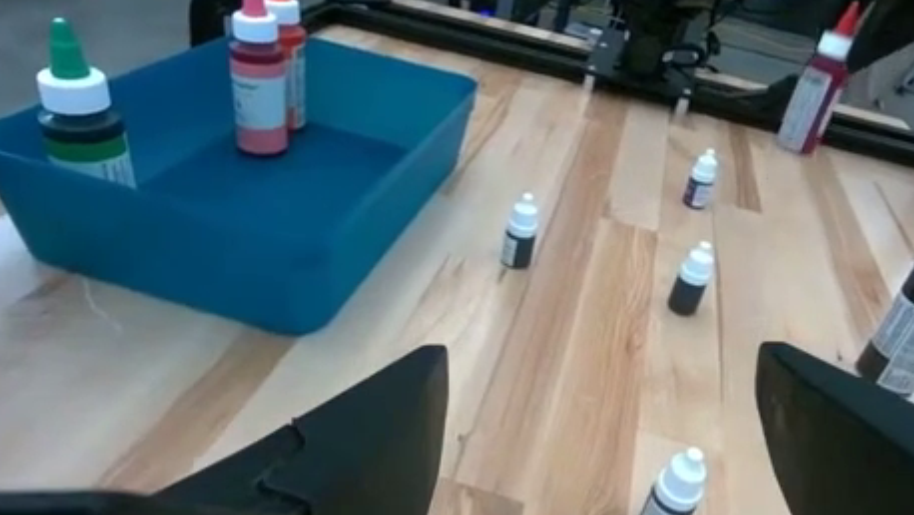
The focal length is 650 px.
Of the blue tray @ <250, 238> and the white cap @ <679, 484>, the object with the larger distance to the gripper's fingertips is the blue tray.
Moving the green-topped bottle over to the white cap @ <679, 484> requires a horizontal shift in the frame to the right.
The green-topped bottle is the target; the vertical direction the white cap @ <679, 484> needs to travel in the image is up.
